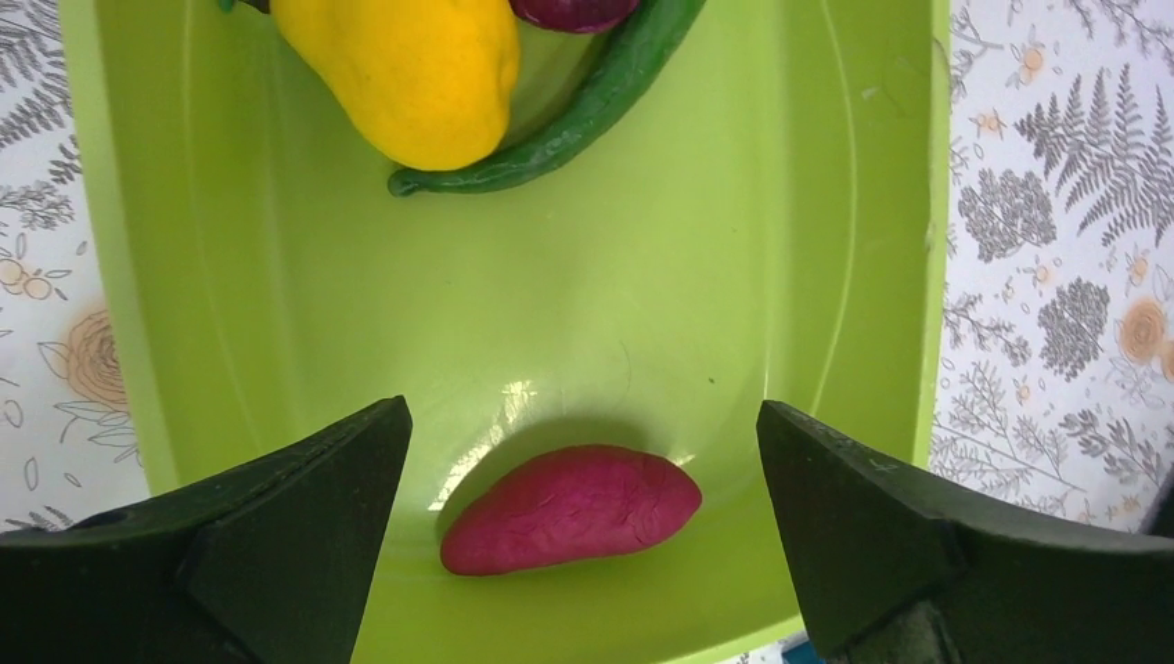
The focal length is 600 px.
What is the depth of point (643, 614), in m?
0.24
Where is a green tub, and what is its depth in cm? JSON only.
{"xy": [702, 275], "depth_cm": 29.1}
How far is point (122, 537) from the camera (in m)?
0.06
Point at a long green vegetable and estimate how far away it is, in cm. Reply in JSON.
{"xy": [641, 44], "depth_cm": 24.0}
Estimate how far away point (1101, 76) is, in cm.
34.4
